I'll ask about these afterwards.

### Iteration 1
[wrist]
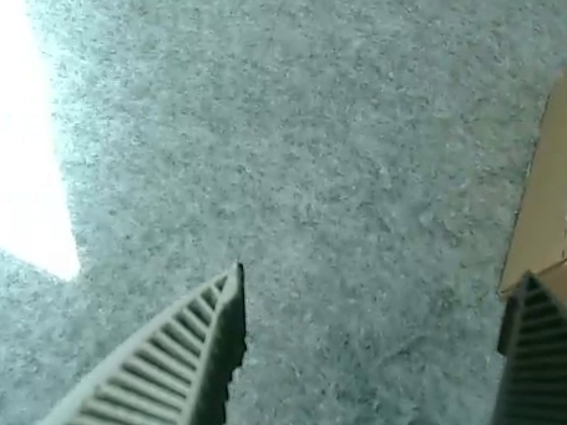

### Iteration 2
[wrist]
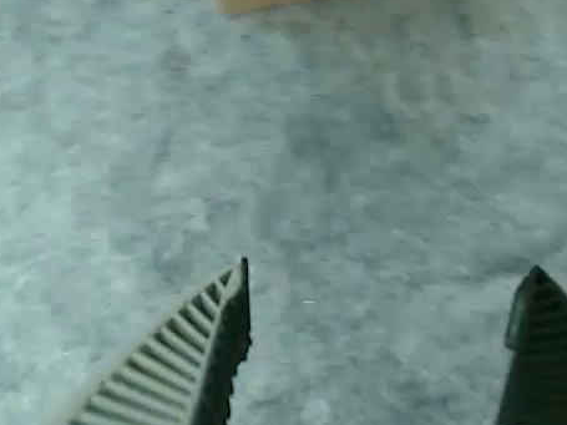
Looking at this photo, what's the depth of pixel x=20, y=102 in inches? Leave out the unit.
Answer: 9.4
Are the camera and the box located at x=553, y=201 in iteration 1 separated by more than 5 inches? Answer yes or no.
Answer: Yes.
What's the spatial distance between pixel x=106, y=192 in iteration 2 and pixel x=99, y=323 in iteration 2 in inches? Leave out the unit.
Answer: 2.1
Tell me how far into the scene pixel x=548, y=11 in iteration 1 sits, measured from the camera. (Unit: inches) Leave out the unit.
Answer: 13.5
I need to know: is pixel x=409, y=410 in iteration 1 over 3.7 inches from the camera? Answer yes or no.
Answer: Yes.
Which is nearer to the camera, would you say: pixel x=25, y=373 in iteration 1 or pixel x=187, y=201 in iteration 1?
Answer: pixel x=25, y=373 in iteration 1
